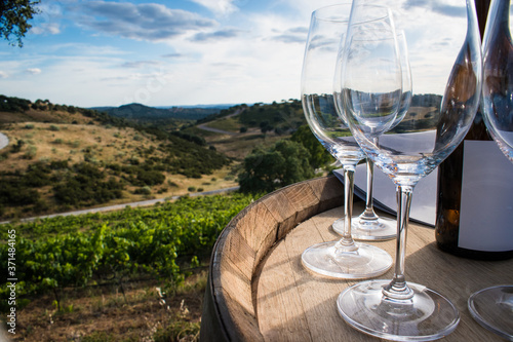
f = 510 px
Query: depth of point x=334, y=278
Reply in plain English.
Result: The estimated depth of point x=334, y=278 from the camera is 374 millimetres.
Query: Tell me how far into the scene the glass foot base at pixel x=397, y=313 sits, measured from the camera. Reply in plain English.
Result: In camera coordinates, the glass foot base at pixel x=397, y=313 has a depth of 319 millimetres.
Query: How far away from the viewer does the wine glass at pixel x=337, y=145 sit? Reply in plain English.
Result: The estimated depth of the wine glass at pixel x=337, y=145 from the camera is 423 millimetres.
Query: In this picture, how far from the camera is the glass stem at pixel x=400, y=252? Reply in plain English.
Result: The camera sees the glass stem at pixel x=400, y=252 at a depth of 325 millimetres.
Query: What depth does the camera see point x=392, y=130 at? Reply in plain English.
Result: Point x=392, y=130 is at a depth of 316 millimetres.
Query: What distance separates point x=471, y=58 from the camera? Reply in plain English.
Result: Looking through the camera, point x=471, y=58 is about 295 millimetres away.
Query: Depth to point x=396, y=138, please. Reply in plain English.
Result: The camera depth at point x=396, y=138 is 313 millimetres.
